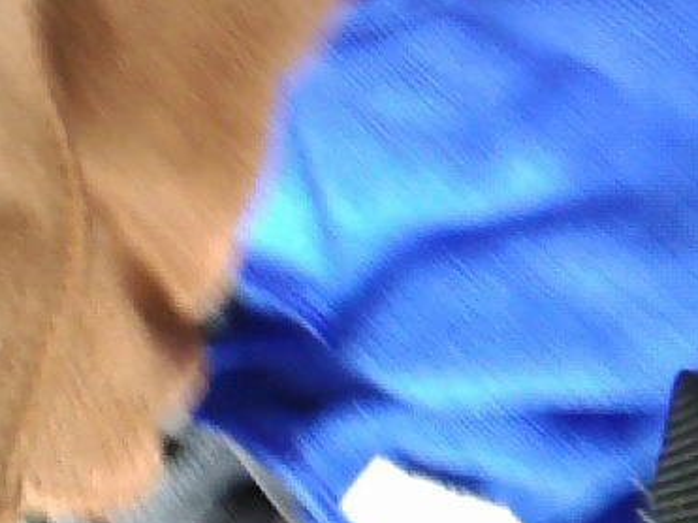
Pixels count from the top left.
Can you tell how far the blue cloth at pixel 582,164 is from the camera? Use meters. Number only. 0.177
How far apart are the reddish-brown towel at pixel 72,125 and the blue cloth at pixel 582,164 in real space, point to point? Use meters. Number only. 0.094
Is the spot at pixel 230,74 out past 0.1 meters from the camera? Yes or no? yes
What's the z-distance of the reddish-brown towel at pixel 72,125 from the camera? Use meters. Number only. 0.141
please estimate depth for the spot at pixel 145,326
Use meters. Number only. 0.172
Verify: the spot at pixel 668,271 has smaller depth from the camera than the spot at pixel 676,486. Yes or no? no
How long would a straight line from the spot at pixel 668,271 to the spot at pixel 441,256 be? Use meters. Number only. 0.043
